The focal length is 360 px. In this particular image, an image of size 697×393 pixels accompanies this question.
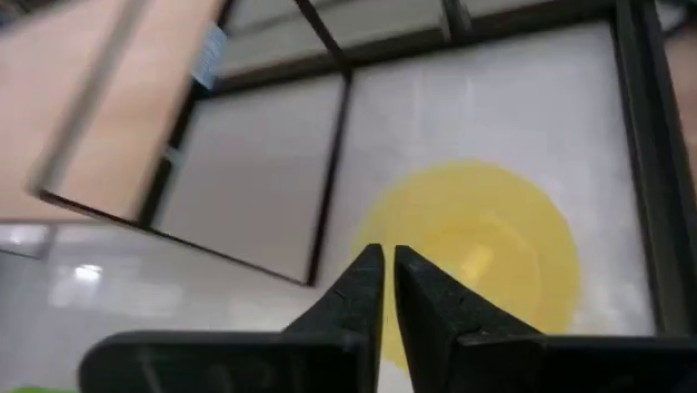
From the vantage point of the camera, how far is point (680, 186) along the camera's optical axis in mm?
192

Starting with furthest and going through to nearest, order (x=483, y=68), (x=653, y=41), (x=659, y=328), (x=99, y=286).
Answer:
(x=99, y=286) > (x=483, y=68) > (x=653, y=41) > (x=659, y=328)

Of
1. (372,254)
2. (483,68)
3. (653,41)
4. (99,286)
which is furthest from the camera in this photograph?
(99,286)

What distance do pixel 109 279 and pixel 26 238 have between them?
22.9 cm

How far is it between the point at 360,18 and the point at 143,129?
275mm

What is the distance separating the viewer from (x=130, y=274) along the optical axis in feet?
1.286

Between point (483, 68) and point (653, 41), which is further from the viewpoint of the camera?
point (483, 68)

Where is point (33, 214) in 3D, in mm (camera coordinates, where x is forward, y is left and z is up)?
(204, 179, -10)

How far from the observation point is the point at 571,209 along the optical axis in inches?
8.86

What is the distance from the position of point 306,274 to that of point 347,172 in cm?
9.3

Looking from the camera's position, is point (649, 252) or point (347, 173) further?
point (347, 173)

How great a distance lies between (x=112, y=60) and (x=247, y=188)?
16.2 centimetres

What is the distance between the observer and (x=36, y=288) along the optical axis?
1.500 ft

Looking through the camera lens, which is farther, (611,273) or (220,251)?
(220,251)

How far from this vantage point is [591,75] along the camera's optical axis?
255 millimetres

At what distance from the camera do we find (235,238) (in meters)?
0.342

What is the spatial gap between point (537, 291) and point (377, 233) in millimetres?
115

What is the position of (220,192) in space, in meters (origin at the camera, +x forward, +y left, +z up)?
(0.379, 0.134, 0.005)

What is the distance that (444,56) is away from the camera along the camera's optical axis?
318 mm

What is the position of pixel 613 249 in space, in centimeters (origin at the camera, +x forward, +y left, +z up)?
(20.7, -15.5, -3.1)

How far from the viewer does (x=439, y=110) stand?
11.77 inches

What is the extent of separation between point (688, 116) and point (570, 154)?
6.2 centimetres

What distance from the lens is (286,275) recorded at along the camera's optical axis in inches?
11.77
